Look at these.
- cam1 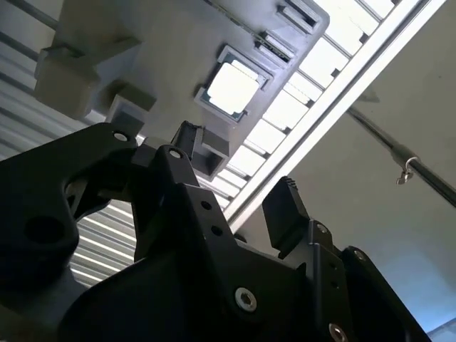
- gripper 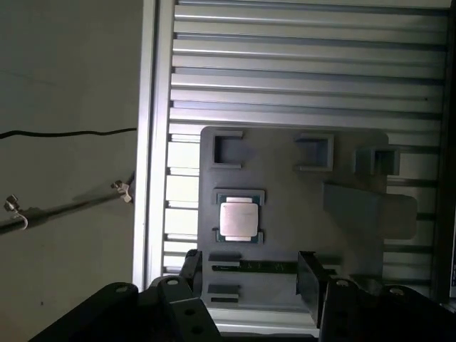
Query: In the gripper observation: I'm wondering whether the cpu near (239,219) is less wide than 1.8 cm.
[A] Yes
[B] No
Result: B
